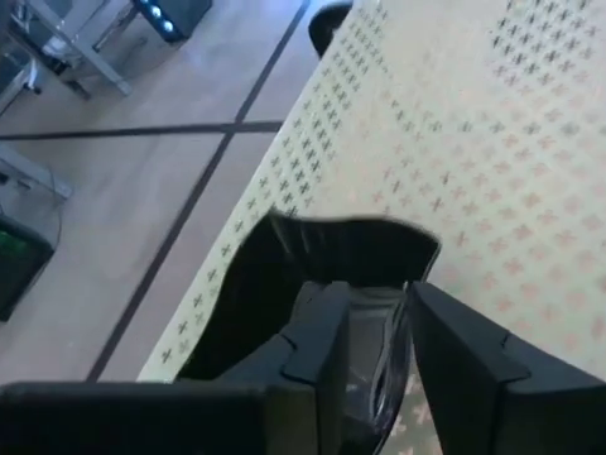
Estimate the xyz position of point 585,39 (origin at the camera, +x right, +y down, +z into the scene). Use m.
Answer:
(0.144, -0.096, 0.194)

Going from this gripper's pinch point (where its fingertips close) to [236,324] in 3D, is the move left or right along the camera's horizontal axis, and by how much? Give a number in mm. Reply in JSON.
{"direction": "left", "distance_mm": 46}

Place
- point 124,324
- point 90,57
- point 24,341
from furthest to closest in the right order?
point 90,57, point 24,341, point 124,324

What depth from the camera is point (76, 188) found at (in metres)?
2.856

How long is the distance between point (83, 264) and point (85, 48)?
1841 mm

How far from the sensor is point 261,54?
2622 mm

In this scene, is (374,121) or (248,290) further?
(374,121)

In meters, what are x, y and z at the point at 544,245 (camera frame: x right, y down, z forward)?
(0.096, 0.007, 0.152)

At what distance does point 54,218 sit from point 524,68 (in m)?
3.080

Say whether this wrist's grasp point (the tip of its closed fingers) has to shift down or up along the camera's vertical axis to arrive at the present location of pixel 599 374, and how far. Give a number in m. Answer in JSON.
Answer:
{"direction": "down", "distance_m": 0.028}

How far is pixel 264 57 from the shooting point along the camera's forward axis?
2.601 meters

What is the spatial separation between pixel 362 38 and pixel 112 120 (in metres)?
3.308

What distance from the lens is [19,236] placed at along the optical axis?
2442 mm

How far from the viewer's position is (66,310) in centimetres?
214.6

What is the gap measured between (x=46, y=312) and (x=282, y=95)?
1671mm

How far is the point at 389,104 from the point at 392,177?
0.057 metres

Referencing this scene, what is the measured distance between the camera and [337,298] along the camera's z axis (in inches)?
3.66

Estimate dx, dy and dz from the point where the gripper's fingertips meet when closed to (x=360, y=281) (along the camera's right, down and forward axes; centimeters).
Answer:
(0.0, -0.1, 4.1)

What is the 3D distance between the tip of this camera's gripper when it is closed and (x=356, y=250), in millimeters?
44

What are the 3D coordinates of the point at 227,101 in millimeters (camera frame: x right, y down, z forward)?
(-439, -748, 2498)

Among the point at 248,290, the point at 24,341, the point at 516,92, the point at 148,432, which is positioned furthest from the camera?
the point at 24,341

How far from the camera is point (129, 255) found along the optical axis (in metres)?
2.133

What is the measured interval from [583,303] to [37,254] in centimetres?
287.1

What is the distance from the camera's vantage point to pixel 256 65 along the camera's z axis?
258.4 cm

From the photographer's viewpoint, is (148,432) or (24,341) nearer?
(148,432)

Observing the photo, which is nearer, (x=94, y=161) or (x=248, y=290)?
(x=248, y=290)

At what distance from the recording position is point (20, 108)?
450.2 cm
